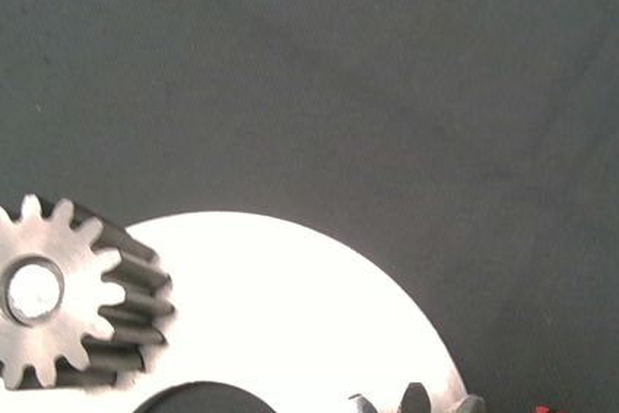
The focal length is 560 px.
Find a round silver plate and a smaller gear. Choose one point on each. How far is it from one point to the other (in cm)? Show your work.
Round silver plate: pixel (286, 318), depth ≈ 14.6 cm
Smaller gear: pixel (56, 301), depth ≈ 12.3 cm
Gap across the image ≈ 4.8 cm
Depth gap = 14.6 − 12.3 = 2.3 cm
Distance = √(gap across the image² + depth gap²) = √(4.8² + 2.3²) = 5.3 cm
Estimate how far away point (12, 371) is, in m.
0.120
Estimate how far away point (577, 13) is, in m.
0.163
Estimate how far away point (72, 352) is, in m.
0.120
